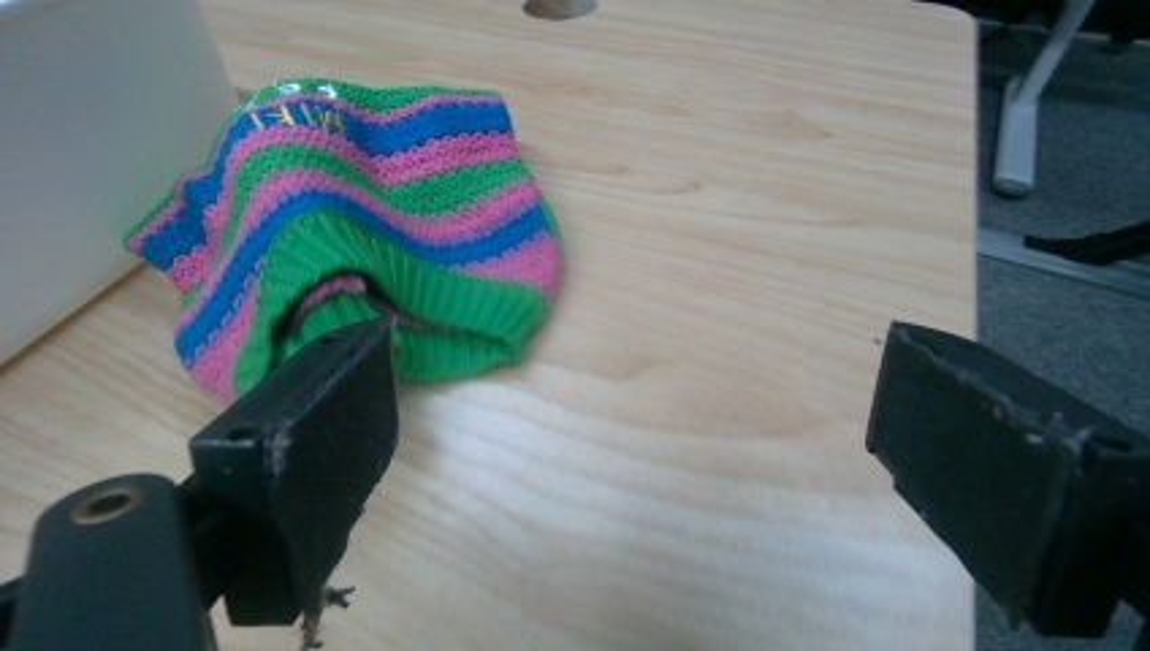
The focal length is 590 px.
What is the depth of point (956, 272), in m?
0.220
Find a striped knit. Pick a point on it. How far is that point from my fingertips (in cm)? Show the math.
Where the fingertips would meet: pixel (620, 359), depth ~ 11.2 cm
Striped knit: pixel (362, 210), depth ~ 18.3 cm
Forward = object depth - fingertip depth = 18.3 - 11.2 = 7.1 cm
Right of the fingertips ~ -7.5 cm
Down from the fingertips ~ -4.2 cm
Straight-line distance = sqrt(forward**2 + right**2 + down**2) = sqrt(7.1**2 + (-7.5)**2 + (-4.2)**2) = 11.1 cm
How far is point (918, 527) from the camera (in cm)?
15.6
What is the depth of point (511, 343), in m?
0.188
